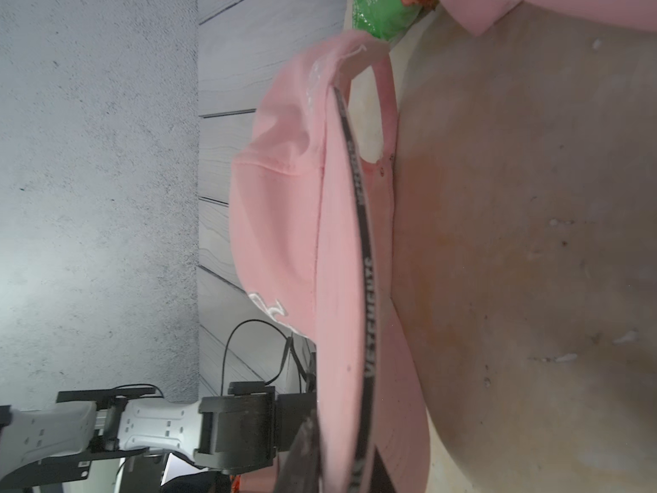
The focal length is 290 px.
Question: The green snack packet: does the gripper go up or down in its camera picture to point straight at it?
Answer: up

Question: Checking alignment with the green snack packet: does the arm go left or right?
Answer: right

